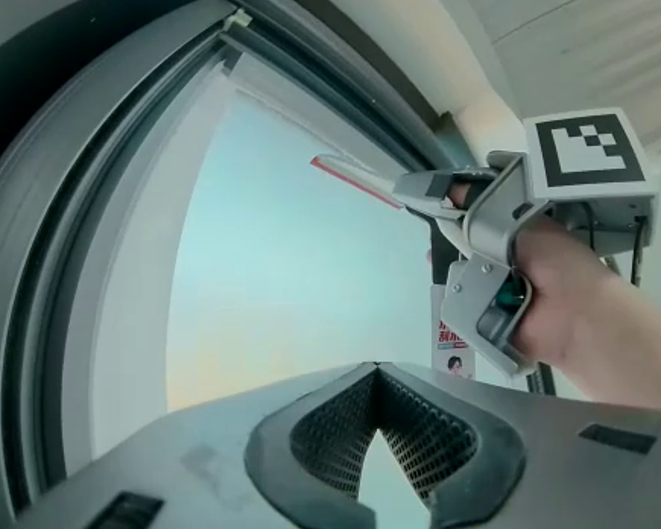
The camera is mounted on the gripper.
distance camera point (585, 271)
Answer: roughly 7.2 centimetres
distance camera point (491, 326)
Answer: roughly 10.9 centimetres
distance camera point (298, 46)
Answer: roughly 18.3 centimetres
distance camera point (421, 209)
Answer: roughly 17.2 centimetres
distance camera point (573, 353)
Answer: roughly 7.4 centimetres
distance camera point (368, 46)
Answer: roughly 65.1 centimetres
